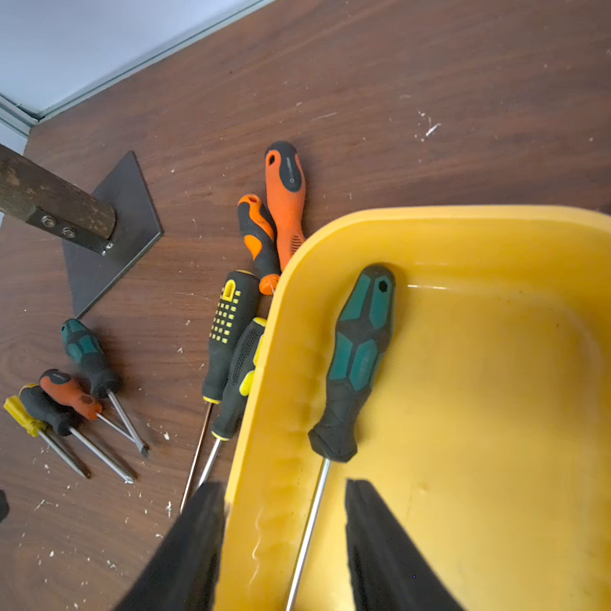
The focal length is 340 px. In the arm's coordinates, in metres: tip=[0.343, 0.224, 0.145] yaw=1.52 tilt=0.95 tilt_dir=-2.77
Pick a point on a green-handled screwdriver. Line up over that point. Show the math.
Green-handled screwdriver: at (360, 364)
Spot straight below the gripper: (386, 477)
Error right in the image ≈ -0.002 m
Error up in the image ≈ 0.055 m
Image right, in the arm's axes = (cos(yaw), sin(yaw)) = (cos(1.52), sin(1.52)) = (0.051, 0.999)
Image up, in the arm's axes = (-sin(yaw), cos(yaw)) = (-0.999, 0.051)
Move = error right · image right + error up · image up = -0.002 · (0.051, 0.999) + 0.055 · (-0.999, 0.051) = (-0.055, 0.001) m
Target = tip + move = (0.343, 0.224) + (-0.055, 0.001) = (0.288, 0.225) m
Length of the move = √((-0.055)² + 0.001²) = 0.055 m
Lined up before moving (within 0.02 m)? 0.055 ≥ 0.02, so no
